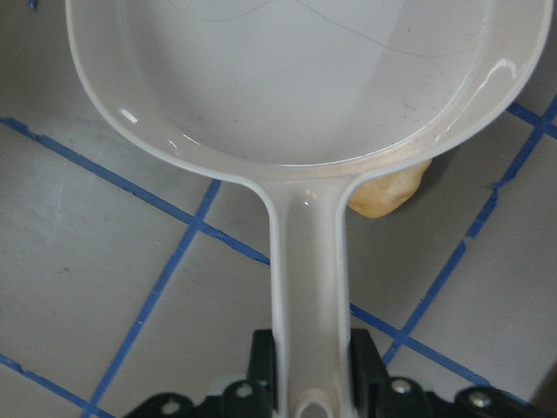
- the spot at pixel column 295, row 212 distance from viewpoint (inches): 6.6
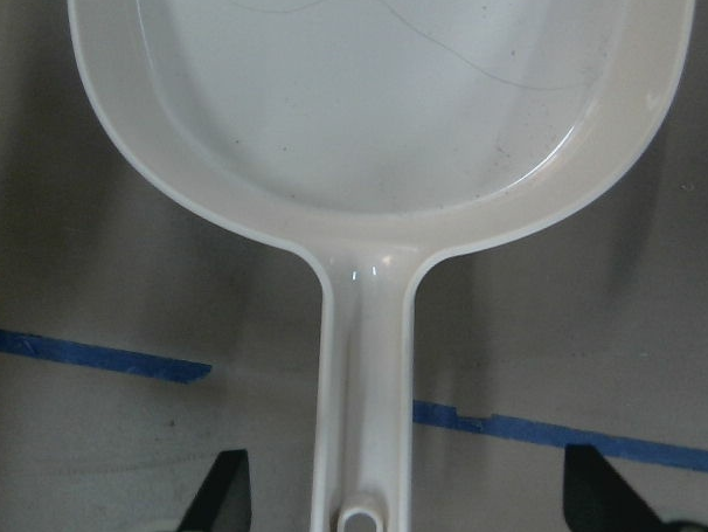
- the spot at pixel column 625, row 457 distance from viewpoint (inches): 9.3
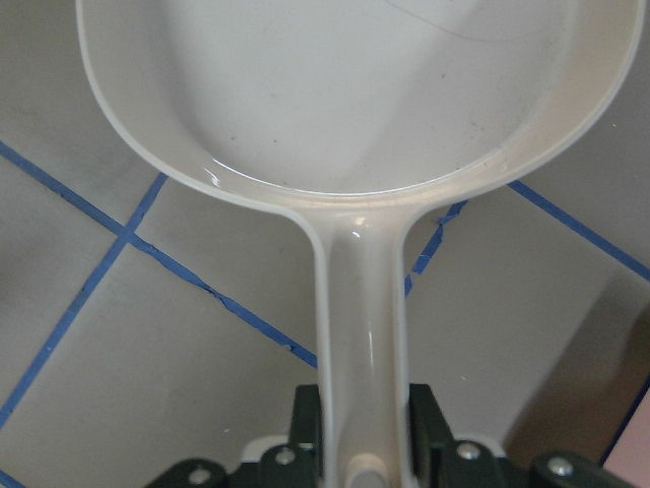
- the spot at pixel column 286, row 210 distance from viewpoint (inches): 7.1
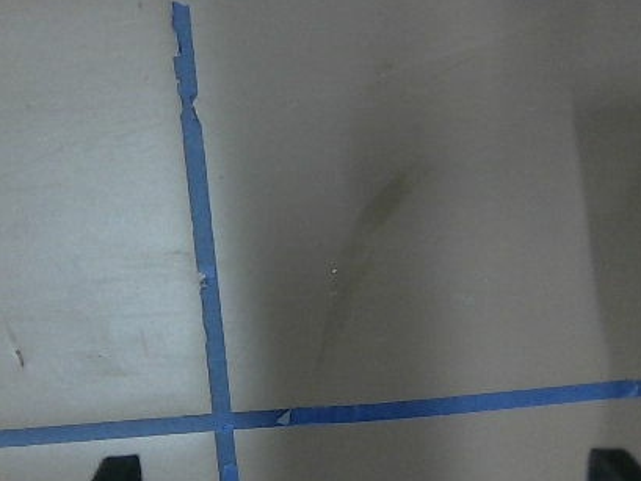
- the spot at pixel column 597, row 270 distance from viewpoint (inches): 14.9
